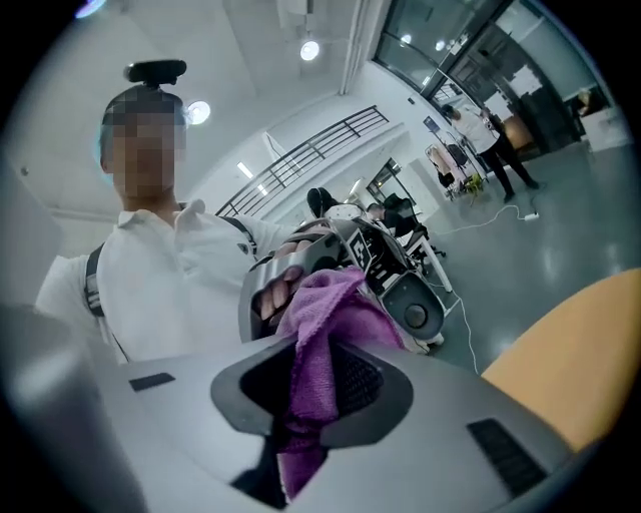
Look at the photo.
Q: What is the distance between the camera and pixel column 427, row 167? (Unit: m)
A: 3.580 m
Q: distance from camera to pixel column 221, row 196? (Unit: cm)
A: 439.3 cm
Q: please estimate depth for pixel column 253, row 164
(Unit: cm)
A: 440.5 cm
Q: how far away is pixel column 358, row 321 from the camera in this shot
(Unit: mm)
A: 85 mm
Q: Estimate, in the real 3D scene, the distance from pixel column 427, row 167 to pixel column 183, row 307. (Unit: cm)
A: 575.5 cm
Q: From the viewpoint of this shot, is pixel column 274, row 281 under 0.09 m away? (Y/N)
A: N
